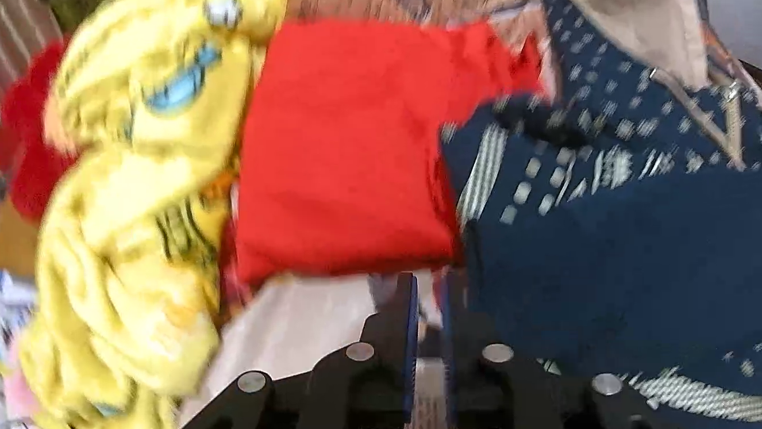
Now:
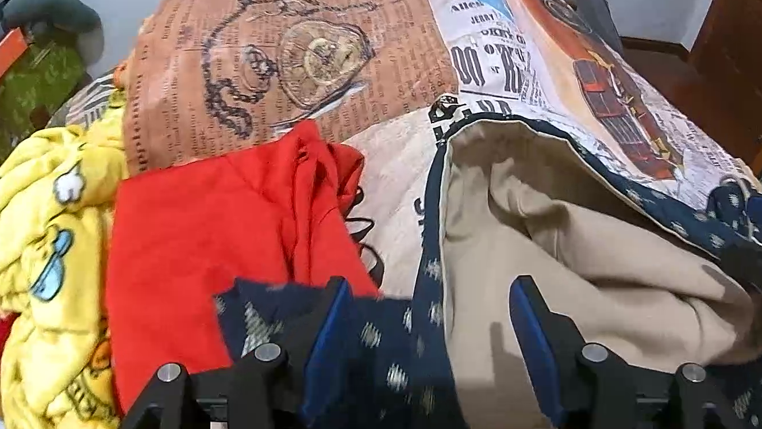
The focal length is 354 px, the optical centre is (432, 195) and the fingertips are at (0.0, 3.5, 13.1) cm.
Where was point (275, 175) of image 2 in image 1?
[473, 47]
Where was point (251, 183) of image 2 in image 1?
[446, 49]
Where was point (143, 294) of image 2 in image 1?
[300, 128]
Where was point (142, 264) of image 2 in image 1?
[304, 100]
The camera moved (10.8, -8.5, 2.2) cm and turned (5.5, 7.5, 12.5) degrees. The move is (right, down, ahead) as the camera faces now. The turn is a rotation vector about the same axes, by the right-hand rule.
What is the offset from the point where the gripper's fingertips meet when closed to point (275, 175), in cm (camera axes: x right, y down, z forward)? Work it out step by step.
Same point in image 1: (473, 47)
Lens distortion: too large to triangulate
Estimated depth ≈ 29.8 cm
Right of the camera ≈ -14.2 cm
Down from the camera ≈ -1.8 cm
From the fingertips = (right, down, depth) - fingertips = (-14.2, -1.8, 29.8) - (0.0, 3.5, 13.1) = (-14.2, -5.3, 16.7) cm
Between the fingers? no
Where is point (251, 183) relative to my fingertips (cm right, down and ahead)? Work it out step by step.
Same point in image 1: (446, 49)
Lens distortion: too large to triangulate
Estimated depth ≈ 29.5 cm
Right of the camera ≈ -16.6 cm
Down from the camera ≈ -1.1 cm
From the fingertips = (right, down, depth) - fingertips = (-16.6, -1.1, 29.5) - (0.0, 3.5, 13.1) = (-16.6, -4.6, 16.4) cm
Between the fingers? no
